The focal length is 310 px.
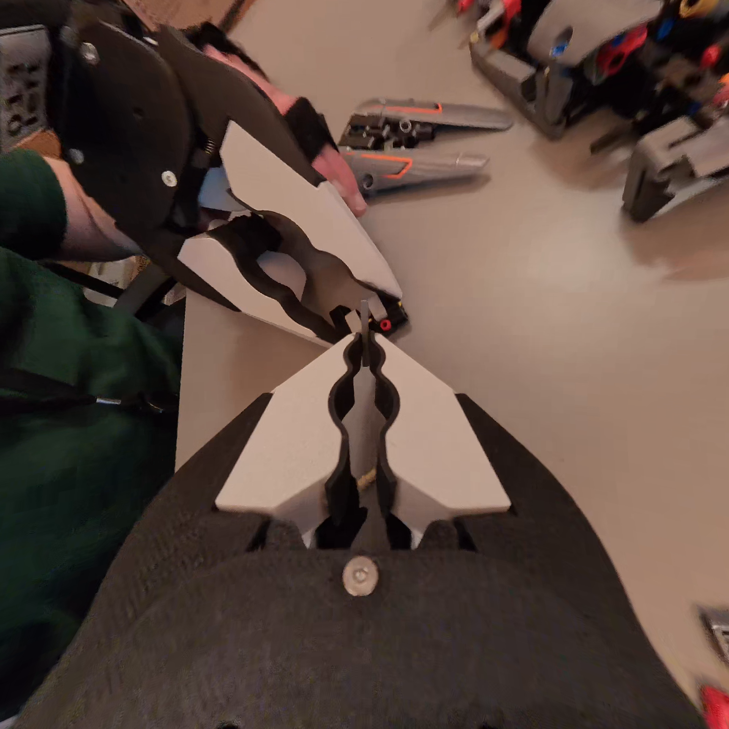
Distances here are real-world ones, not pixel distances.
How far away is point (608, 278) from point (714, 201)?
43mm

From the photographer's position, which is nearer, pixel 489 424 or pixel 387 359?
pixel 489 424

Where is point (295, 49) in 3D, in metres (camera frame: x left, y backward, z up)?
(0.076, -0.340, 0.350)

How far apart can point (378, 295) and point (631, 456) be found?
128mm

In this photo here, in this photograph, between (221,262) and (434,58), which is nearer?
(221,262)

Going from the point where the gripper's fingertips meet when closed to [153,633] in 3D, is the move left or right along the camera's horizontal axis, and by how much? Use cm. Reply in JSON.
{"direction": "left", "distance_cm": 3.0}

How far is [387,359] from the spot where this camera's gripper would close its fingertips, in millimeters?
44

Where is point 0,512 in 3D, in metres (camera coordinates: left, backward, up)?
(0.216, -0.182, -0.088)

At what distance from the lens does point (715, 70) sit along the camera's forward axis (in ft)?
0.369

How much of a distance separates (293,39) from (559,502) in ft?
1.669

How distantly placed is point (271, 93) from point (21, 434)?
257mm

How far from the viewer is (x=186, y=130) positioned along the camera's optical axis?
122 mm

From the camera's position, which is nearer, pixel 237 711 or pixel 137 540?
pixel 237 711

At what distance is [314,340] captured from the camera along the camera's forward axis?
0.572 feet

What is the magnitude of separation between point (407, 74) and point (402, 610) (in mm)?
318

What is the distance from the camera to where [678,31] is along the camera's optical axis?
119 millimetres

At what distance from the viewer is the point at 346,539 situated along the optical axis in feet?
0.498

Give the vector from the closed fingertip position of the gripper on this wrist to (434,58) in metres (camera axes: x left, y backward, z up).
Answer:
(-0.050, -0.068, 0.205)

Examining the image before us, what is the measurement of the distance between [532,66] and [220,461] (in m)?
0.246

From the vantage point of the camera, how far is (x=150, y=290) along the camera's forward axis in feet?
1.682

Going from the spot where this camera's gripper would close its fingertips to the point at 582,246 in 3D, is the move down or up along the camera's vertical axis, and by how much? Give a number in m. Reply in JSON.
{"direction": "up", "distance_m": 0.038}

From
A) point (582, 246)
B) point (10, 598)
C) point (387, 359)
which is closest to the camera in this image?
point (387, 359)

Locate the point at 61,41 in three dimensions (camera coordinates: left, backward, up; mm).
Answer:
(111, -112, 119)

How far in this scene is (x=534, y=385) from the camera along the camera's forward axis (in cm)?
13.1

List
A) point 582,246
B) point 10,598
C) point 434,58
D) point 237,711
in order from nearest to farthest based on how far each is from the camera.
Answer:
point 237,711, point 582,246, point 10,598, point 434,58

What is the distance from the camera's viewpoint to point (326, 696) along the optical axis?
0.125ft

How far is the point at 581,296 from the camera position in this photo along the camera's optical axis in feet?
0.431
